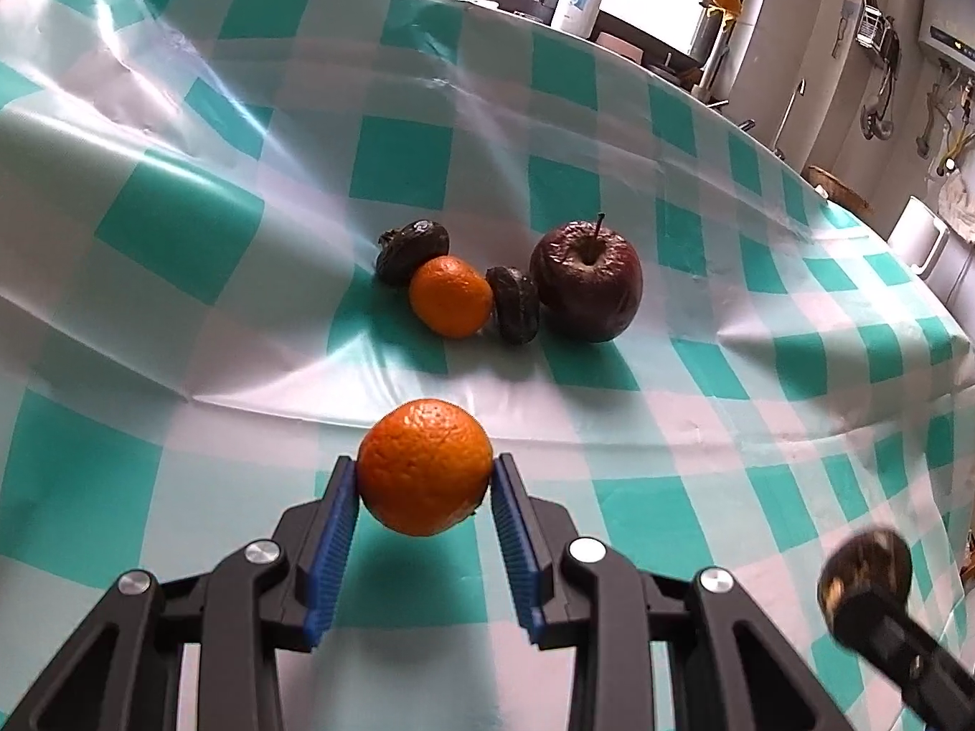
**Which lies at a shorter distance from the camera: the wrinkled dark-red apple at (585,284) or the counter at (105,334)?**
the counter

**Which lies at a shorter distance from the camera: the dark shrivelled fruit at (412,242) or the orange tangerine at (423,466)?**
the orange tangerine

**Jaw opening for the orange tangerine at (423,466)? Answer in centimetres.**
approx. 3.7 cm

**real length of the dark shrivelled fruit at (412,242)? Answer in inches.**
approx. 1.7 in

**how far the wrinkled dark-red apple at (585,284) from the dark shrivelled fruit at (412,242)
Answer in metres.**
approx. 0.090 m

